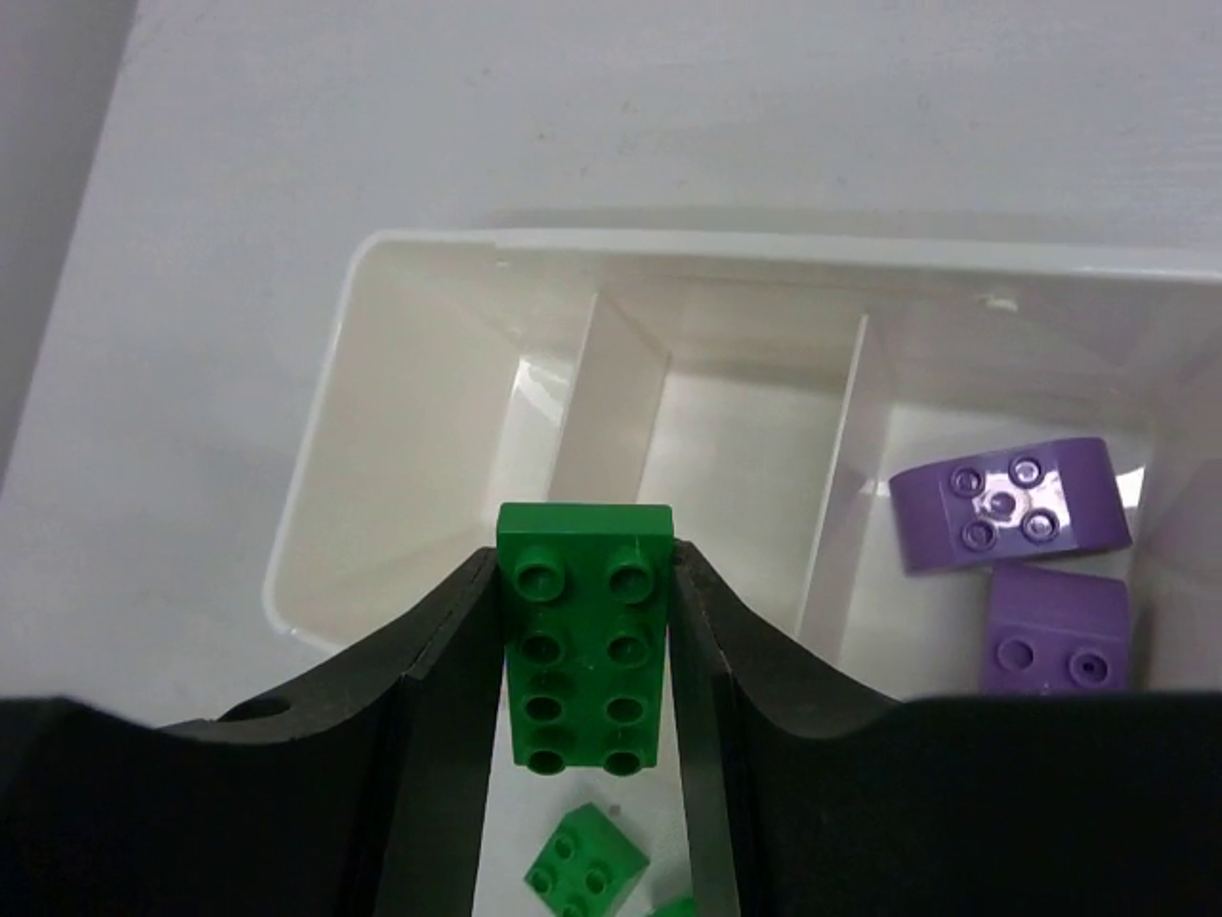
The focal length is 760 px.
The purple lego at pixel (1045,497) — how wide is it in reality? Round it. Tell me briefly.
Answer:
Around 3 cm, I'd say.
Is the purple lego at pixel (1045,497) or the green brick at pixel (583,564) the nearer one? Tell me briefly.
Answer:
Looks like the green brick.
